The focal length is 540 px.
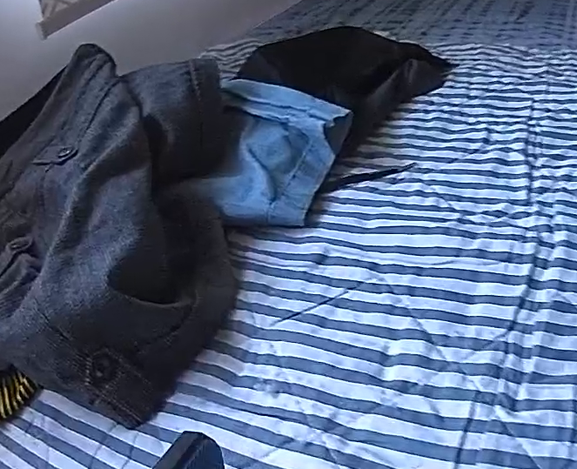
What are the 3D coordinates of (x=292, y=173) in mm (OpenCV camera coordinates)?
(3, -61, 540)

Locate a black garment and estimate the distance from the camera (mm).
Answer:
[351, 71], 661 mm

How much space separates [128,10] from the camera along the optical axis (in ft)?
3.090

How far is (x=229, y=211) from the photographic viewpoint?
20.22 inches

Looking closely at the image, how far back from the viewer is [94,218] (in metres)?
0.428

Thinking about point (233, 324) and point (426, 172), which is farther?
point (426, 172)

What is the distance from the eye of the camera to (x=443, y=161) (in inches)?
21.15

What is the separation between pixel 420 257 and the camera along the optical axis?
427 mm

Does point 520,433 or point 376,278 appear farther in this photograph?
point 376,278

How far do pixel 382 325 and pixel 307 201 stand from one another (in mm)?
170

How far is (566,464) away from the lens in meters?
0.254

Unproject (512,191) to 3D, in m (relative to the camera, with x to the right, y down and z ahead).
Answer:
(0.208, -0.042, 0.471)

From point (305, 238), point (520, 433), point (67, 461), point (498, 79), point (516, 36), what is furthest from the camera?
point (516, 36)

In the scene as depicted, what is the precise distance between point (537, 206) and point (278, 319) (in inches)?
9.80

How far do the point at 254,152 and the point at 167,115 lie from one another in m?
0.100

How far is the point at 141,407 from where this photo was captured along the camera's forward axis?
1.226 feet

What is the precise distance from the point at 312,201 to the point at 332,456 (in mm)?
282

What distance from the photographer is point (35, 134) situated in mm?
602
